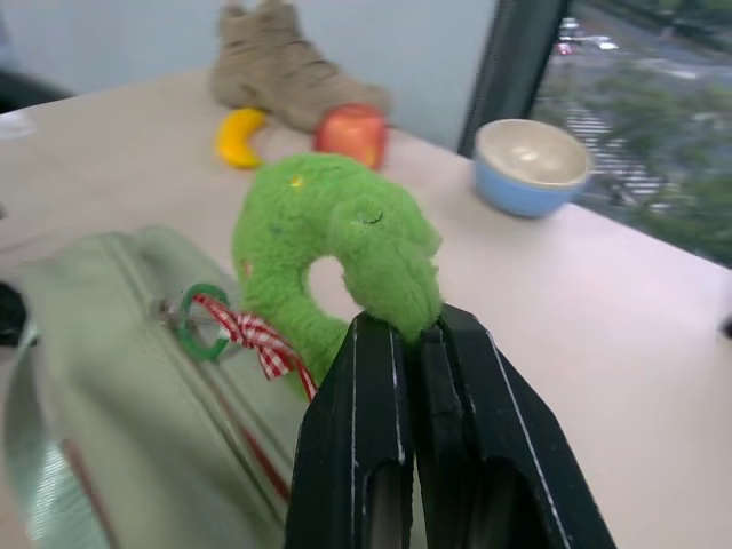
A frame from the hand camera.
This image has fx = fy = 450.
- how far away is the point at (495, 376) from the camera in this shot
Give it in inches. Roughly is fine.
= 3
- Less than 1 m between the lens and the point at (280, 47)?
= yes
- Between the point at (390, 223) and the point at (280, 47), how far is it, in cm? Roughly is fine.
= 56
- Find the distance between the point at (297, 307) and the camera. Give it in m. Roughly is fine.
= 0.10
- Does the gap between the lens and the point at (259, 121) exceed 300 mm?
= yes
